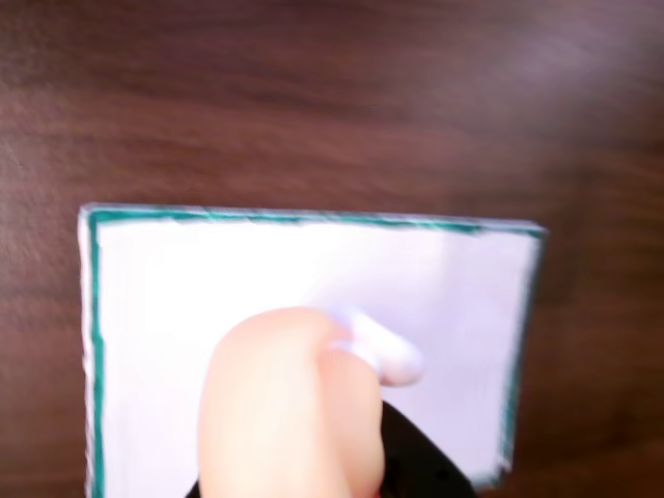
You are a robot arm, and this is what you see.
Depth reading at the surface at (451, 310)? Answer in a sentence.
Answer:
That's 232 mm.
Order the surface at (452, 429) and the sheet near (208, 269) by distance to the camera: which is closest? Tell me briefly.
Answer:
Looks like the sheet near (208, 269).
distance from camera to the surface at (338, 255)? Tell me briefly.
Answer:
Somewhere near 202 mm.
